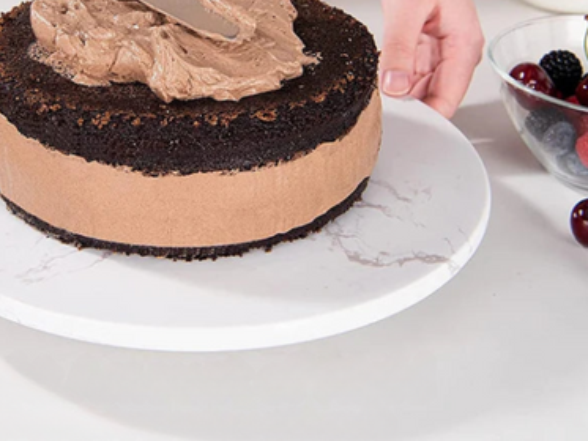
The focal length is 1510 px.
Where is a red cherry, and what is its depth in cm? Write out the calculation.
Location: (533, 82)
Opposite edges: (516, 66), (555, 96)
Span in pixels = √((555 - 516)² + (96 - 66)²) = 49 px
Physical span ≈ 2.8 cm
Distance = focal length · physical span / span in pixels = 1510 · 2.8 / 49 = 86.3 cm
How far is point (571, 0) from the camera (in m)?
1.088
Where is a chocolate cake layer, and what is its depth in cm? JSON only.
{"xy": [185, 123], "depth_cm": 70.9}
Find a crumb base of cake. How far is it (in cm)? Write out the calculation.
Location: (189, 251)
Opposite edges: (13, 213), (360, 197)
Span in pixels = √((360 - 13)² + (213 - 197)²) = 347 px
Physical span ≈ 16.8 cm
Distance = focal length · physical span / span in pixels = 1510 · 16.8 / 347 = 73.1 cm
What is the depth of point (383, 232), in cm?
74.2
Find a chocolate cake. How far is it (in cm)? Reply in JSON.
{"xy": [180, 145], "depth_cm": 71.0}
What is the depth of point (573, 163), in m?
0.824
